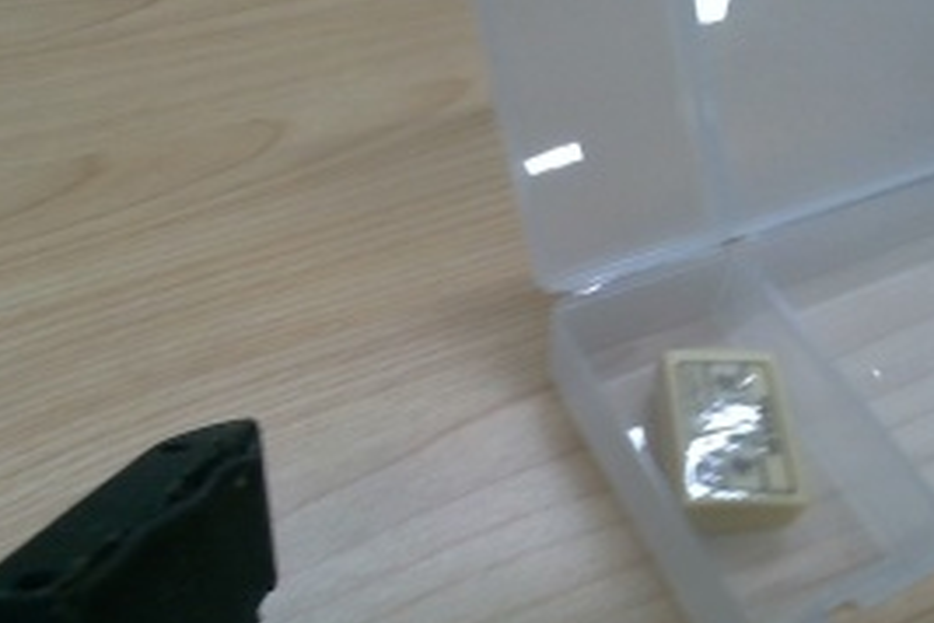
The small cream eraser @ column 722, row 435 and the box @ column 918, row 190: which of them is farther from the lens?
Comparing the box @ column 918, row 190 and the small cream eraser @ column 722, row 435, the more distant object is the box.

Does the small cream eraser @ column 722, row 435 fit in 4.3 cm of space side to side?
Yes.

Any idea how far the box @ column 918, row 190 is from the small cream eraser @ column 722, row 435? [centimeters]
The 3D distance between the box @ column 918, row 190 and the small cream eraser @ column 722, row 435 comes to 8 cm.

